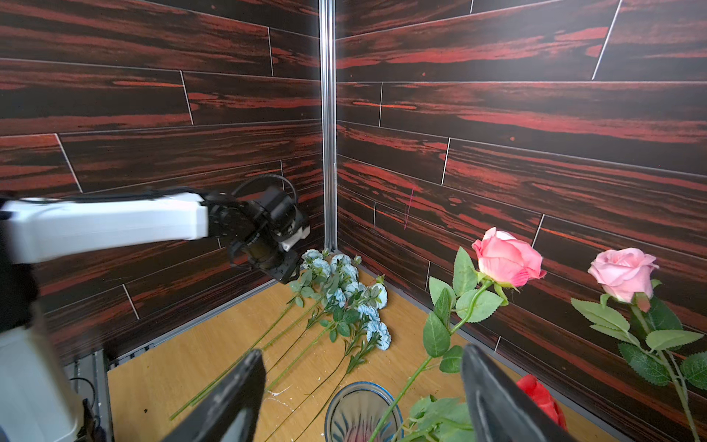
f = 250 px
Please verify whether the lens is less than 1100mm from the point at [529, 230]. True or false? True.
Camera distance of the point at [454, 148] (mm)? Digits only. 598
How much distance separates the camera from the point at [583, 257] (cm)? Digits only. 48
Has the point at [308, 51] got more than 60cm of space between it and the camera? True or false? True.
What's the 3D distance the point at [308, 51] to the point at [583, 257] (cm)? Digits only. 87
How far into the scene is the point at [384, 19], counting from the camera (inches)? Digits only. 25
